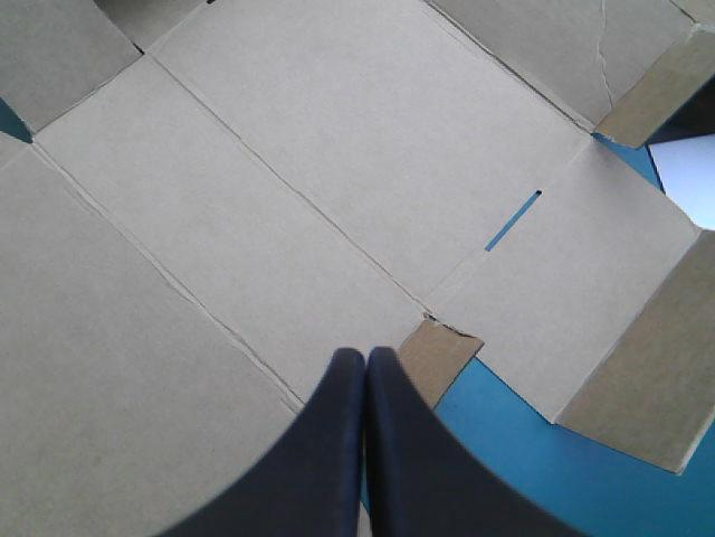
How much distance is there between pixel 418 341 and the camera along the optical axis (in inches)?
13.67

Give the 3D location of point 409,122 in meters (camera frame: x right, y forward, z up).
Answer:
(0.038, 0.401, 0.087)

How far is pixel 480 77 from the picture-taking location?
413mm

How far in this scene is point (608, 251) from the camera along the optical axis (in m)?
0.387

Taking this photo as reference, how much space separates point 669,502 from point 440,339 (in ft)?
0.598

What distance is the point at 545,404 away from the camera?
0.359 metres

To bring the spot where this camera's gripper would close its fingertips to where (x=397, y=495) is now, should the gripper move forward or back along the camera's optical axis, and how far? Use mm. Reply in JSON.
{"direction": "back", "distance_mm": 54}

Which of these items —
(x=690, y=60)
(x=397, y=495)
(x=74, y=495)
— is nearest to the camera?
(x=397, y=495)

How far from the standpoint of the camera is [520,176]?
15.62 inches

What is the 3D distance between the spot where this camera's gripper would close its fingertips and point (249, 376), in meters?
0.246

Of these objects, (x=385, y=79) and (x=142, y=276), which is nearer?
(x=142, y=276)

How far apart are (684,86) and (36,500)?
0.481m

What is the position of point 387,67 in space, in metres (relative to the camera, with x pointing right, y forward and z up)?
(0.023, 0.411, 0.130)

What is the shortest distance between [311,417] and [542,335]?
31.3 cm

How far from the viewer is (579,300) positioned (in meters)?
0.378

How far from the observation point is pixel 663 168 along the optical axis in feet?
1.329

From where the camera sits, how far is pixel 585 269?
383mm

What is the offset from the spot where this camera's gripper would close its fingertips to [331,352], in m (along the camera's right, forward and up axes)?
(-0.018, 0.236, -0.040)

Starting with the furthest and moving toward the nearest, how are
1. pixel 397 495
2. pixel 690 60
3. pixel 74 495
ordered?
pixel 690 60 > pixel 74 495 > pixel 397 495

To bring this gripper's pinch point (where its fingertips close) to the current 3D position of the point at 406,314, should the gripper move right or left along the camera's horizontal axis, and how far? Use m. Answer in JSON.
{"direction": "right", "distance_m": 0.032}

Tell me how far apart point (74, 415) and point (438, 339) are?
0.228 meters

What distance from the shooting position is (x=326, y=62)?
409 mm

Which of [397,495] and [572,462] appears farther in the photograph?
[572,462]

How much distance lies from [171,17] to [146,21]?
0.018m

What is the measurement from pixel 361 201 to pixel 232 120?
0.109 meters

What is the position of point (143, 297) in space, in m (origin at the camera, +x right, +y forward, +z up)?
(-0.139, 0.362, -0.036)

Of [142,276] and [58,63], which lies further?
[58,63]
